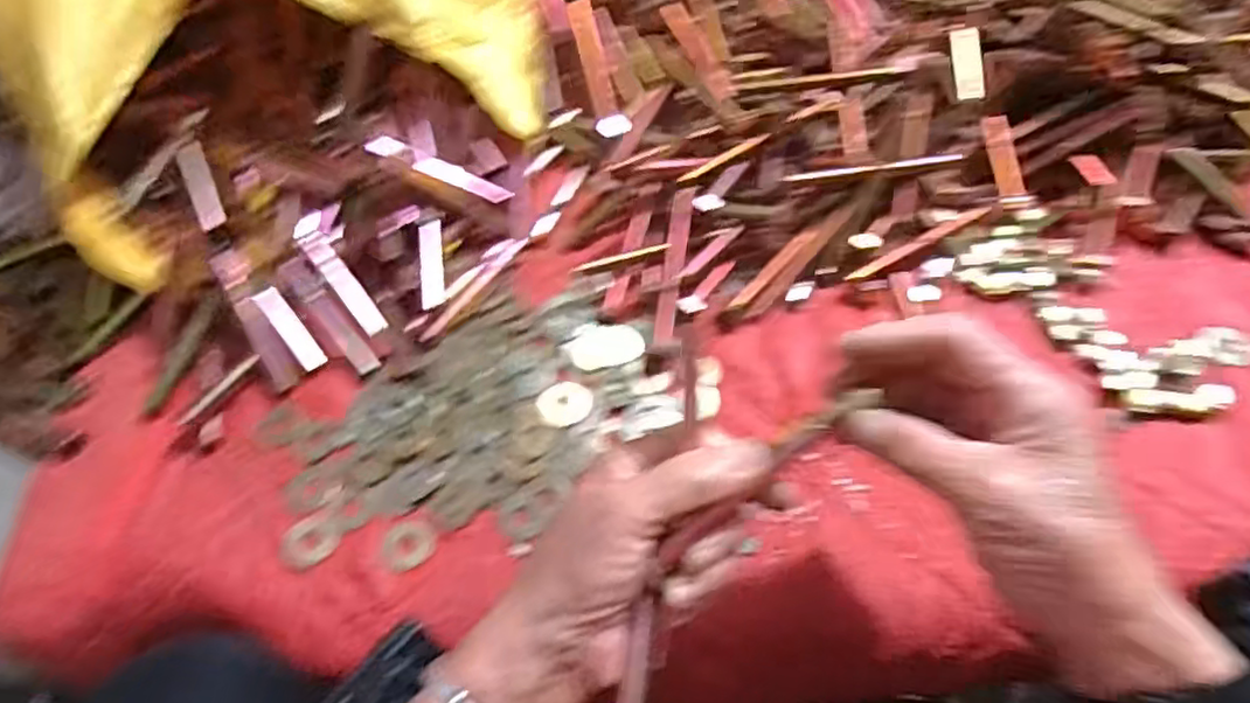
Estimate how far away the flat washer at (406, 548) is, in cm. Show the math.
Edge pixels: (382, 545), (437, 545)
Physical span ≈ 2.8 cm
Span in the image = 437 − 382 = 55 px
Focal length ≈ 760 px
Depth = focal length × physical span / span in the image = 760 × 2.8 / 55 = 38.7 cm
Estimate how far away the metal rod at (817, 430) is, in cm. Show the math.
Edge pixels: (772, 458), (881, 390)
Physical span ≈ 5.0 cm
Span in the image = √((881 − 772)² + (458 − 390)²) = 128 px
Depth = focal length × physical span / span in the image = 760 × 5.0 / 128 = 29.7 cm
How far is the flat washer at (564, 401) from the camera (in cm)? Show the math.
Edge pixels: (534, 404), (594, 404)
Physical span ≈ 3.4 cm
Span in the image = 594 − 534 = 60 px
Depth = focal length × physical span / span in the image = 760 × 3.4 / 60 = 43.1 cm
